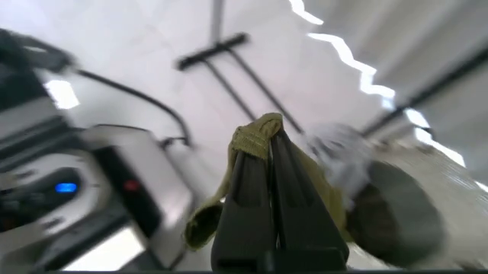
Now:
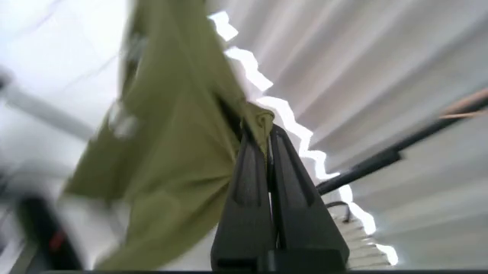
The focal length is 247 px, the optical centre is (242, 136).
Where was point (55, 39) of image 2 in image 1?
[105, 9]
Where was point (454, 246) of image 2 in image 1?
out of view
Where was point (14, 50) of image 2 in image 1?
[75, 26]
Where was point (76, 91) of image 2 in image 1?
[131, 56]
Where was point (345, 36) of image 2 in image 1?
out of view
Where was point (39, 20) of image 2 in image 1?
out of view
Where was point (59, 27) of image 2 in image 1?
out of view
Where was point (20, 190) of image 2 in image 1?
[97, 142]
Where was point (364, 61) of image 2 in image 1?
out of view
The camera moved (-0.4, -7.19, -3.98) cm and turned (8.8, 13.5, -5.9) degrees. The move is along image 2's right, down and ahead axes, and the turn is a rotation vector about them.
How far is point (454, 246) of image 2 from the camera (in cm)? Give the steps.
In image 1: out of view, so can't triangulate
Depth ≈ 108.7 cm
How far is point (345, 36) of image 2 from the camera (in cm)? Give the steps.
In image 1: out of view, so can't triangulate
Depth ≈ 114.3 cm
